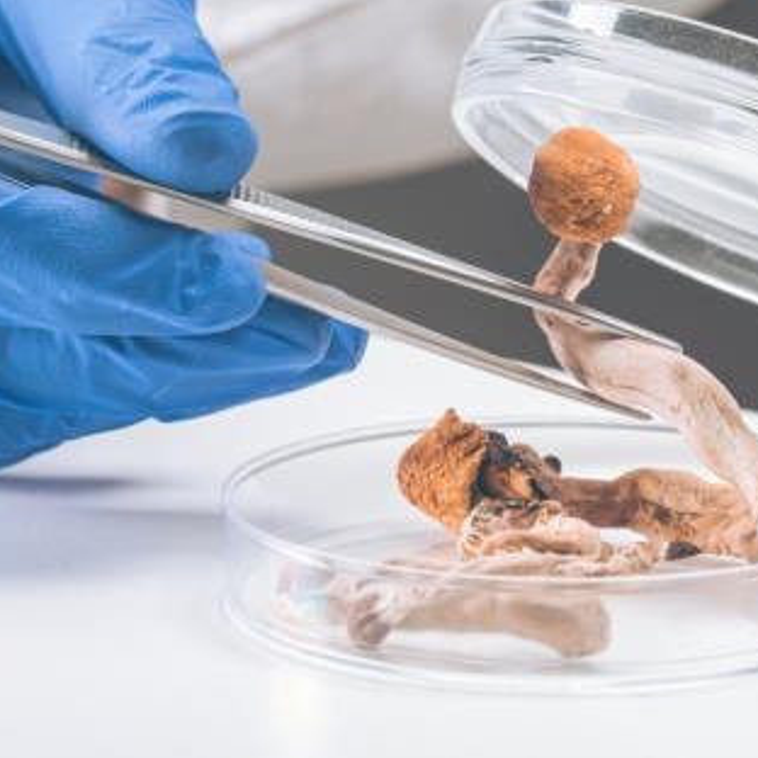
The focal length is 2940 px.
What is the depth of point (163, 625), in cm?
38.9
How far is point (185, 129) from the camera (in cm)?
39.9
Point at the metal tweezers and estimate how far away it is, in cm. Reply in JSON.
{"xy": [236, 210], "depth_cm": 39.5}
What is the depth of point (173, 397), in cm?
45.2
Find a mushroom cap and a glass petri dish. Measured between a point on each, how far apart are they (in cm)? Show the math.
Mushroom cap: pixel (443, 470), depth ≈ 40.4 cm
Glass petri dish: pixel (642, 618), depth ≈ 36.8 cm
Gap in the image plane ≈ 2.9 cm
Depth gap = 40.4 - 36.8 = 3.6 cm
Total distance = √(gap in the image plane² + depth gap²) = √(2.9² + 3.6²) = 4.6 cm
